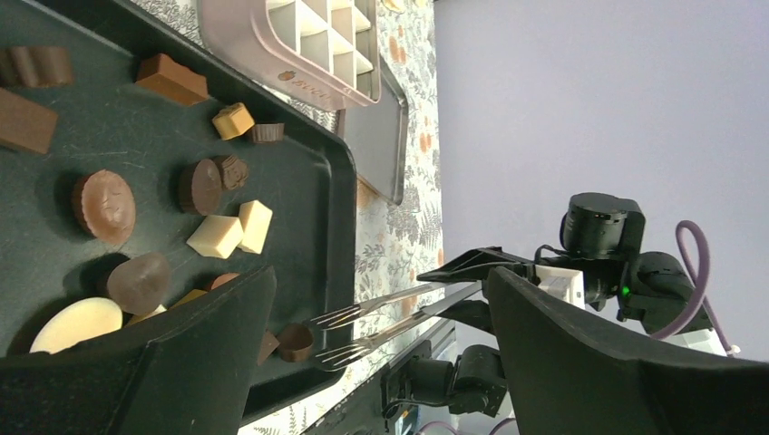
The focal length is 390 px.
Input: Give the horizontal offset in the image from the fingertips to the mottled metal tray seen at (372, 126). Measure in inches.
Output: Estimate: 0.7 in left.
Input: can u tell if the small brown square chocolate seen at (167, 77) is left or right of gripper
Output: Left!
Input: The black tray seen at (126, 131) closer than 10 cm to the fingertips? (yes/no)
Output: No
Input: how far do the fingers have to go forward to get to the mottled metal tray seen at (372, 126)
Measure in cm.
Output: Still 35.2 cm.
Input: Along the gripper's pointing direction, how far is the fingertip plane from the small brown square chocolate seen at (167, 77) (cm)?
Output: The small brown square chocolate seen at (167, 77): 12.4 cm.
